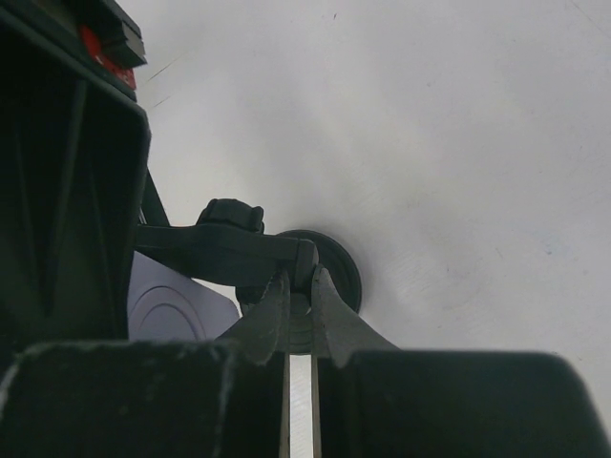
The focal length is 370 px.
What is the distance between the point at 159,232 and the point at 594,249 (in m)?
0.317

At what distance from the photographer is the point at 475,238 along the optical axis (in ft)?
1.036

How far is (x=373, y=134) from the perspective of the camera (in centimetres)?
36.1

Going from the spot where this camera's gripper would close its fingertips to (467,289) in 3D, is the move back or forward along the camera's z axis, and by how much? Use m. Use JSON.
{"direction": "forward", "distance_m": 0.160}

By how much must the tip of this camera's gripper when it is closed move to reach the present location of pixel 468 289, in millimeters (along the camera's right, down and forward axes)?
(136, 29, 160)

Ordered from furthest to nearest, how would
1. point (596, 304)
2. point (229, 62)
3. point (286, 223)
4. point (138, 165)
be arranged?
point (229, 62)
point (286, 223)
point (596, 304)
point (138, 165)

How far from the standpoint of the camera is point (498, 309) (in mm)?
300

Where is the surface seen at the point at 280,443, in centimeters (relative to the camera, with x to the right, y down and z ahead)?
(-0.5, 4.1, 7.2)

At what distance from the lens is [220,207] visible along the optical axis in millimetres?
149

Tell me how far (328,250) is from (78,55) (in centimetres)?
27.4

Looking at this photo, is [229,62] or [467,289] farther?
[229,62]

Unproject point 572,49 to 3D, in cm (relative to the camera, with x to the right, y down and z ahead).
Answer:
(23.2, -16.2, 32.2)

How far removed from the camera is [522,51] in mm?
335

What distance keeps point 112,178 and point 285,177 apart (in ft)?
0.960

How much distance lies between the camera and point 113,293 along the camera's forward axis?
0.282 ft

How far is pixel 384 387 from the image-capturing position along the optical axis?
0.032 meters

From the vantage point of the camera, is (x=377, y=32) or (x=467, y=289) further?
(x=377, y=32)

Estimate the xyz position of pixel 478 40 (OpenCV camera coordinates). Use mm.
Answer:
(162, -183, 348)

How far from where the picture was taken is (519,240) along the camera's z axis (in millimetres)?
305

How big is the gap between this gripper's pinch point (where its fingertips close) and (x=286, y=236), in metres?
0.213

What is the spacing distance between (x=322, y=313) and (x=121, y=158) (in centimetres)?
6.5

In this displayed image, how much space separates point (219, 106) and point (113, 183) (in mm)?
360

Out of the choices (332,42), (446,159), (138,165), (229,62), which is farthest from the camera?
(229,62)

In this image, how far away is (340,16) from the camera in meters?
0.398

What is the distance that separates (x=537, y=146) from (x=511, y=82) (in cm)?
6.5

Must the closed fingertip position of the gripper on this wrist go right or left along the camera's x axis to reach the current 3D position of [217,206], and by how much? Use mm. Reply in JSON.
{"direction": "left", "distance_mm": 35}
